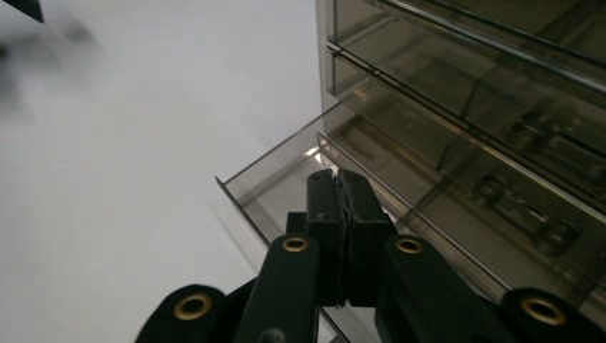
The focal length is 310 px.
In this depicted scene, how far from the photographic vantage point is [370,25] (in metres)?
0.132

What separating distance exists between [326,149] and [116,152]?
0.155m

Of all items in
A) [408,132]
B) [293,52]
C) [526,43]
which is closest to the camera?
[526,43]

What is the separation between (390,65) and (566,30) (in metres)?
0.064

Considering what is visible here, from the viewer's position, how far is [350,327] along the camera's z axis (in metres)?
0.145

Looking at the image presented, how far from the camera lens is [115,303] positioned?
6.46 inches

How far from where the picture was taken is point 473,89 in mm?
110

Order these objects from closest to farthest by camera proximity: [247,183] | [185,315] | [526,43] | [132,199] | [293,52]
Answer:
[185,315] < [526,43] < [247,183] < [132,199] < [293,52]

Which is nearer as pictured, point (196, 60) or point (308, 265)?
point (308, 265)

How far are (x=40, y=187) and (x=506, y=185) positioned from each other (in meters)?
0.280

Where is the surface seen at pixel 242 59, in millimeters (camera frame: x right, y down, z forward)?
(-54, -100, 276)

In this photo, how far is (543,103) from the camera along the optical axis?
0.305 ft

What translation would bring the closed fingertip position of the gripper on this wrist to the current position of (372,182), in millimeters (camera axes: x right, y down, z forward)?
(33, 0, 76)

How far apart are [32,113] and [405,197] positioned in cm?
31.3

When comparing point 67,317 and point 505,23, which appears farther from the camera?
point 67,317

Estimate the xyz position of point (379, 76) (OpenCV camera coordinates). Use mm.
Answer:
(36, -44, 146)

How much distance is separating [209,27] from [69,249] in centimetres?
23.6

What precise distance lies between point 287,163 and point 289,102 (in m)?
0.066

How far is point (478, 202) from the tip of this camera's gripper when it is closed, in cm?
6.1

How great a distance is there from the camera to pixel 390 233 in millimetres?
74

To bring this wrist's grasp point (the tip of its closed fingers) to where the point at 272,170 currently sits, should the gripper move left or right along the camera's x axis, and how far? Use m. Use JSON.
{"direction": "left", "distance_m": 0.027}

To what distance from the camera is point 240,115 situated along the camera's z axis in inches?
9.25

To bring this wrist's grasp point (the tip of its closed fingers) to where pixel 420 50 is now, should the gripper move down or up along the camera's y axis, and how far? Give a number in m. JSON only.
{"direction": "up", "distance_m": 0.053}

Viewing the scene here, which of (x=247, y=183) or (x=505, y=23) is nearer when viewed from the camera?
(x=505, y=23)

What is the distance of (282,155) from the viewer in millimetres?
182

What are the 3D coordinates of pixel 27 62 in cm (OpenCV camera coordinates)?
(-28.2, -11.2, 31.7)

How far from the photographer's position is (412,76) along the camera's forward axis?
0.427 ft
